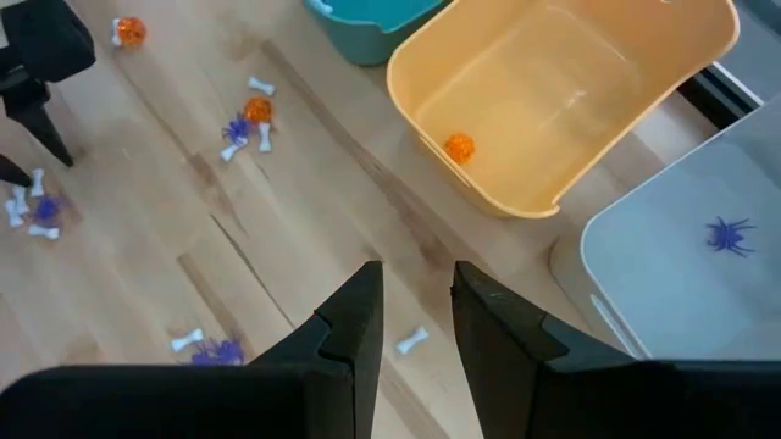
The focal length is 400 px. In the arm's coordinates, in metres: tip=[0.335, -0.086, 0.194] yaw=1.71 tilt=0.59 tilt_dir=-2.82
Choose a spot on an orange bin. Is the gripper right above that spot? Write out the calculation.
Orange bin: pixel (538, 74)
Spot straight below the gripper: (433, 298)
Gap right in the image ~ 0.091 m
Gap up in the image ~ 0.181 m
Image right, in the arm's axes = (cos(yaw), sin(yaw)) = (cos(1.71), sin(1.71)) = (-0.139, 0.990)
Image up, in the arm's axes = (-sin(yaw), cos(yaw)) = (-0.990, -0.139)
Move = gap right * image right + gap up * image up = 0.091 * (-0.139, 0.990) + 0.181 * (-0.990, -0.139) = (-0.192, 0.065) m
Target = tip + move = (0.335, -0.086) + (-0.192, 0.065) = (0.143, -0.021) m
Distance to move = sqrt((-0.192)**2 + 0.065**2) = 0.203 m
Lined up (within 0.02 m)? 0.203 >= 0.02, so no
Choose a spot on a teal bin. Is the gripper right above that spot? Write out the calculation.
Teal bin: pixel (367, 24)
Spot straight below the gripper: (433, 298)
Gap right in the image ~ -0.039 m
Gap up in the image ~ 0.178 m
Image right, in the arm's axes = (cos(yaw), sin(yaw)) = (cos(1.71), sin(1.71)) = (-0.139, 0.990)
Image up, in the arm's axes = (-sin(yaw), cos(yaw)) = (-0.990, -0.139)
Move = gap right * image right + gap up * image up = -0.039 * (-0.139, 0.990) + 0.178 * (-0.990, -0.139) = (-0.171, -0.063) m
Target = tip + move = (0.335, -0.086) + (-0.171, -0.063) = (0.164, -0.149) m
Distance to move = sqrt((-0.171)**2 + (-0.063)**2) = 0.182 m
Lined up (within 0.02 m)? 0.182 >= 0.02, so no
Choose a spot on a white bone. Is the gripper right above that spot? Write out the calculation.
White bone: pixel (408, 343)
Spot straight below the gripper: (433, 298)
Gap right in the image ~ -0.020 m
Gap up in the image ~ -0.033 m
Image right, in the arm's axes = (cos(yaw), sin(yaw)) = (cos(1.71), sin(1.71)) = (-0.139, 0.990)
Image up, in the arm's axes = (-sin(yaw), cos(yaw)) = (-0.990, -0.139)
Move = gap right * image right + gap up * image up = -0.020 * (-0.139, 0.990) + (-0.033) * (-0.990, -0.139) = (0.035, -0.015) m
Target = tip + move = (0.335, -0.086) + (0.035, -0.015) = (0.370, -0.101) m
Distance to move = sqrt(0.035**2 + (-0.015)**2) = 0.038 m
Lined up (within 0.02 m)? 0.038 >= 0.02, so no
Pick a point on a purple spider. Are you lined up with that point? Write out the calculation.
Purple spider: pixel (725, 242)
Spot straight below the gripper: (433, 298)
Gap right in the image ~ 0.218 m
Gap up in the image ~ 0.041 m
Image right, in the arm's axes = (cos(yaw), sin(yaw)) = (cos(1.71), sin(1.71)) = (-0.139, 0.990)
Image up, in the arm's axes = (-sin(yaw), cos(yaw)) = (-0.990, -0.139)
Move = gap right * image right + gap up * image up = 0.218 * (-0.139, 0.990) + 0.041 * (-0.990, -0.139) = (-0.071, 0.210) m
Target = tip + move = (0.335, -0.086) + (-0.071, 0.210) = (0.264, 0.124) m
Distance to move = sqrt((-0.071)**2 + 0.210**2) = 0.222 m
Lined up (within 0.02 m)? 0.222 >= 0.02, so no
